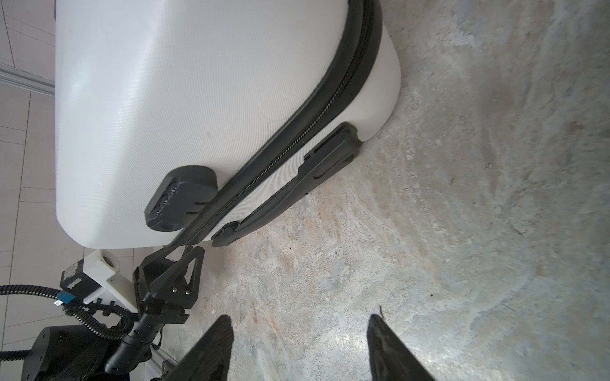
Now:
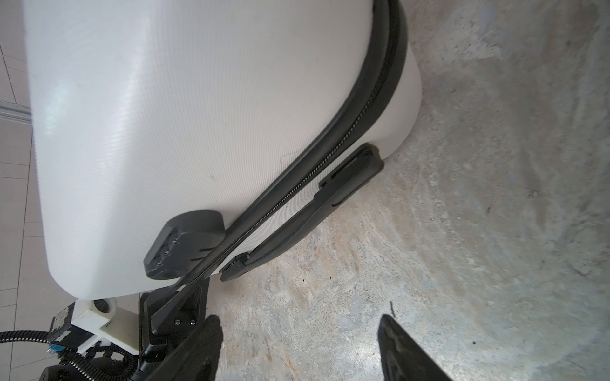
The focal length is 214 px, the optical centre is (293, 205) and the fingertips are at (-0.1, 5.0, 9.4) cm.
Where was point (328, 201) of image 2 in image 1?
[310, 173]
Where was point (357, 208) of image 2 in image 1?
[342, 180]
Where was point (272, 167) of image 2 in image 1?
[261, 132]
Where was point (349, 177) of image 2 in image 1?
[328, 152]
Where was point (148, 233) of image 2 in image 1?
[151, 182]
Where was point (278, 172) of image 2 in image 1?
[265, 138]
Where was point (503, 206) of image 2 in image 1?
[464, 177]
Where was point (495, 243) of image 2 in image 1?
[455, 209]
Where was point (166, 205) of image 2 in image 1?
[169, 157]
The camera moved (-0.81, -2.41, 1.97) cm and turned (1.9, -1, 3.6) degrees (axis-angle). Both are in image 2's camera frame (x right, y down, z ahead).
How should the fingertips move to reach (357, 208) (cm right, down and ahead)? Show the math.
Same point in image 1: (342, 180)
Lens distortion: small, but non-square pixels can throw off triangulation
Depth ~ 21.9 cm
Right of the camera = (x - centre x) * depth / focal length = (357 - 293) * 21.9 / 214 = 6.5 cm
Down from the camera = (y - centre y) * depth / focal length = (208 - 205) * 21.9 / 214 = 0.3 cm
Offset = (right, down, depth) - fingertips = (6.5, 0.3, 21.9) - (-0.1, 5.0, 9.4) = (6.6, -4.7, 12.5) cm
If I closed now, would that point be between the fingertips? no
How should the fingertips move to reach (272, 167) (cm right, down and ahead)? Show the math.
Same point in image 1: (261, 132)
Lens distortion: small, but non-square pixels can throw off triangulation
Depth ~ 10.8 cm
Right of the camera = (x - centre x) * depth / focal length = (272 - 293) * 10.8 / 214 = -1.1 cm
Down from the camera = (y - centre y) * depth / focal length = (167 - 205) * 10.8 / 214 = -1.9 cm
Offset = (right, down, depth) - fingertips = (-1.1, -1.9, 10.8) - (-0.1, 5.0, 9.4) = (-1.0, -6.9, 1.4) cm
If I closed now, would that point be between the fingertips? no
